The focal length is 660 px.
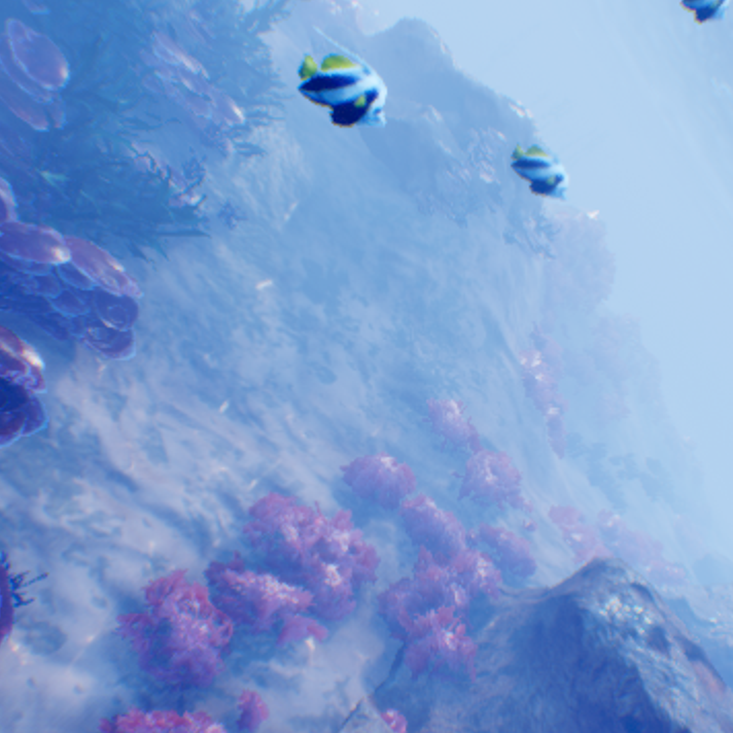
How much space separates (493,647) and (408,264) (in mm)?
9762

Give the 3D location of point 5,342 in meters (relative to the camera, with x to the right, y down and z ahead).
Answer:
(-3.29, -0.21, 6.47)

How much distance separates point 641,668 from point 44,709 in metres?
6.67

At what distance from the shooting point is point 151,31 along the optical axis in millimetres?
11989

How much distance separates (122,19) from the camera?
37.7ft

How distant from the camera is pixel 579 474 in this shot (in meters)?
24.6

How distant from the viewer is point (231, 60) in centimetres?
1509

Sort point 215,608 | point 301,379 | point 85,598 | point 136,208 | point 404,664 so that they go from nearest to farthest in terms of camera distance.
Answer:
1. point 85,598
2. point 215,608
3. point 404,664
4. point 136,208
5. point 301,379

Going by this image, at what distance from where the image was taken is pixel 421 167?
59.2ft

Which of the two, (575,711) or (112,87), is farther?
(112,87)

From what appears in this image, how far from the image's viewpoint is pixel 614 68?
200 ft

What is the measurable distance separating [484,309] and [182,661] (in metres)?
12.7

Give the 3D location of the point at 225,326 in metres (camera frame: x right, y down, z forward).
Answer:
(-2.48, -0.71, 12.24)

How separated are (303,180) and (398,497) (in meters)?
7.80

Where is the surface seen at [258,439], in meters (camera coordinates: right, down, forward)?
(-1.81, 1.28, 11.65)

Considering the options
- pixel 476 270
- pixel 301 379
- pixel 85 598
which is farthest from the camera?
pixel 476 270

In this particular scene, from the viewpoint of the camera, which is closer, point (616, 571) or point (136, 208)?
point (616, 571)

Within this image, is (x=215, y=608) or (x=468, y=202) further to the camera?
(x=468, y=202)

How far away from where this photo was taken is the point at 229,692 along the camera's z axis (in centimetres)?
779

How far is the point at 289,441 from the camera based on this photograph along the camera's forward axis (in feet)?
39.8

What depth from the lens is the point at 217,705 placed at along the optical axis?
300 inches

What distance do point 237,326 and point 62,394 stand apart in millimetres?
4024

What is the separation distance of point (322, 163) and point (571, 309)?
46.9 feet
